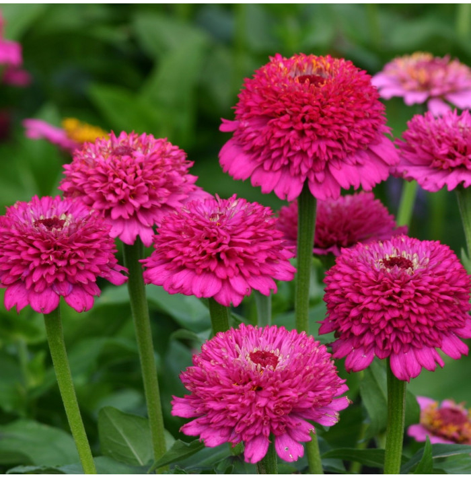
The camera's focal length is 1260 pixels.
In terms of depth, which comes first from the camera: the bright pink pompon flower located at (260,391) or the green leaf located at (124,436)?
bright pink pompon flower

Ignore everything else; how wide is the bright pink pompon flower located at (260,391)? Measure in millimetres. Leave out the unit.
64

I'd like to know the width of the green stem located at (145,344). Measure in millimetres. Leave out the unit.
6

